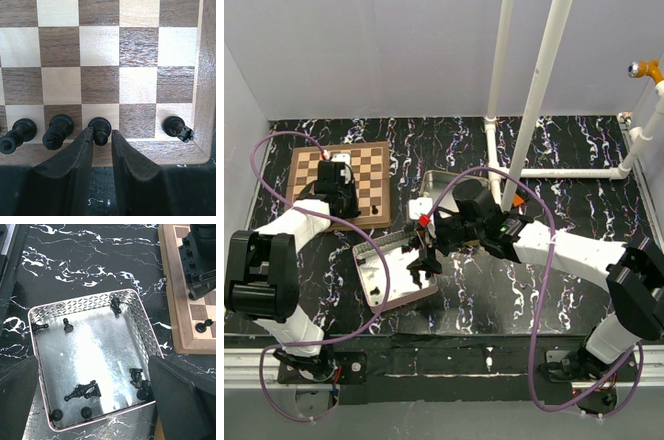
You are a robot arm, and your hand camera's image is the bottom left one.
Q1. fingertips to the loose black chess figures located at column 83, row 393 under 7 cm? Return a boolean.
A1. False

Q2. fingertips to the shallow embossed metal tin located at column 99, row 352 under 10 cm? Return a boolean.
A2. False

